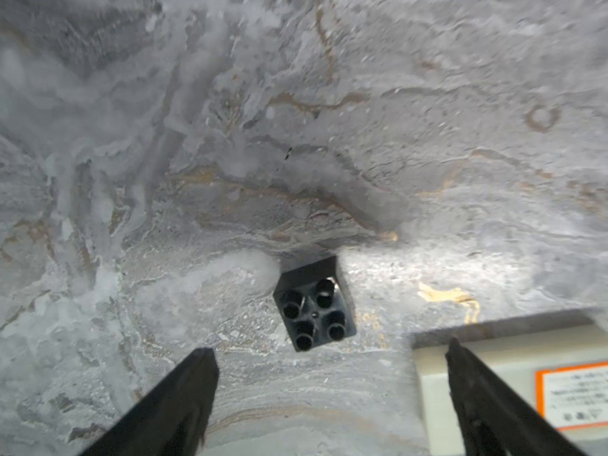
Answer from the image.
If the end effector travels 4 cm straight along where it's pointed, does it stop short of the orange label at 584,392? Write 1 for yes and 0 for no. 0
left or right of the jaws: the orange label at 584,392 right
